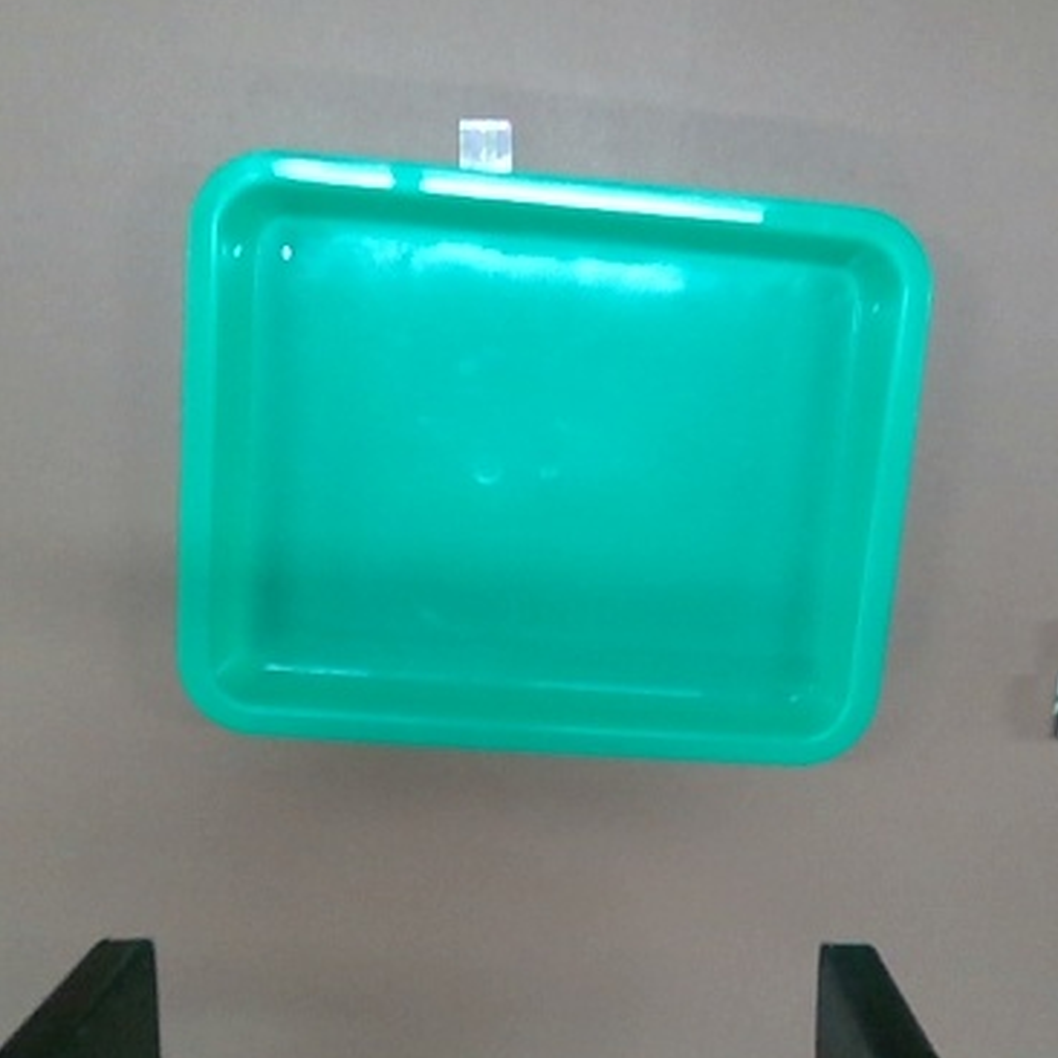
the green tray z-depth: 53.7 cm.
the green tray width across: 32.9 cm.
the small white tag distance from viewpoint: 51.0 cm.
